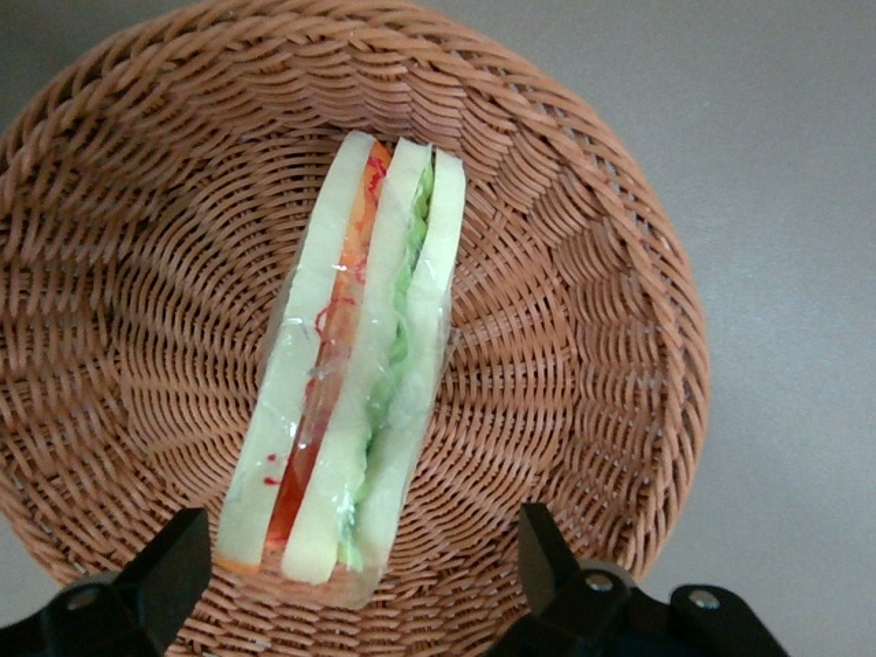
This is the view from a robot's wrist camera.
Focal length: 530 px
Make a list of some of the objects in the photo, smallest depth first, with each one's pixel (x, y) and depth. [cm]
- wrapped sandwich: [356, 338], 15.6 cm
- brown wicker basket: [156, 197], 22.5 cm

